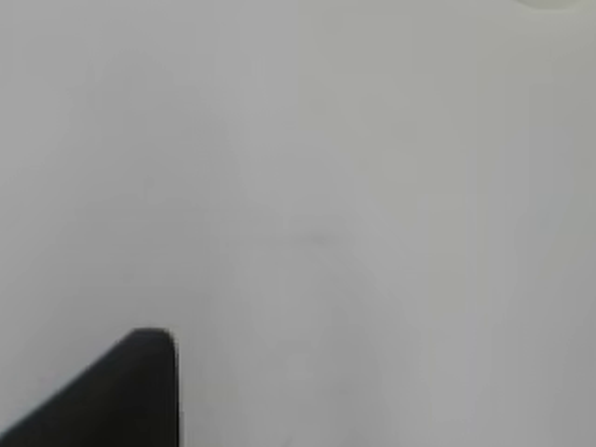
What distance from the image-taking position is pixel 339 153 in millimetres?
436

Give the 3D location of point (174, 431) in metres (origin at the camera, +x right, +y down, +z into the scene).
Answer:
(-0.015, 0.026, 0.124)

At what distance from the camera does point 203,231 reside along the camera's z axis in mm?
415

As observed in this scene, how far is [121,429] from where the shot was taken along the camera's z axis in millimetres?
103

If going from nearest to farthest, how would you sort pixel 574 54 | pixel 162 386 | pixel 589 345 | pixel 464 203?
pixel 162 386, pixel 589 345, pixel 464 203, pixel 574 54

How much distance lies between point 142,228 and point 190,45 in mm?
114

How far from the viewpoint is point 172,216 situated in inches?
16.53

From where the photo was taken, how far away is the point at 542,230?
40.6cm

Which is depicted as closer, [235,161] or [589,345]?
[589,345]

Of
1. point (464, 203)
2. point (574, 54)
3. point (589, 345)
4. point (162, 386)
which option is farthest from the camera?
point (574, 54)

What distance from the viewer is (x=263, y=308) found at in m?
0.392

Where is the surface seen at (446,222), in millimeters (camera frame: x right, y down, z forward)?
(67, 0, 411)

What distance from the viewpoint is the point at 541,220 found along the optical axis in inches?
16.09

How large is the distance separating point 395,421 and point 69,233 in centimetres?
16.4

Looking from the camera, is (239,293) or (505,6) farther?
(505,6)

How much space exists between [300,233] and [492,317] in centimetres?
9.2

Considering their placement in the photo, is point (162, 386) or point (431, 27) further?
point (431, 27)

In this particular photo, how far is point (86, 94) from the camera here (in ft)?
1.521

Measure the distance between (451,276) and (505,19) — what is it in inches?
6.63

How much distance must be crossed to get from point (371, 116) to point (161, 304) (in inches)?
5.36

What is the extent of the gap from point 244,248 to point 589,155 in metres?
0.170

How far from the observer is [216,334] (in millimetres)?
386

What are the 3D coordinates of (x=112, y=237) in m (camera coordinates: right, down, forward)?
(-0.079, 0.005, 0.415)
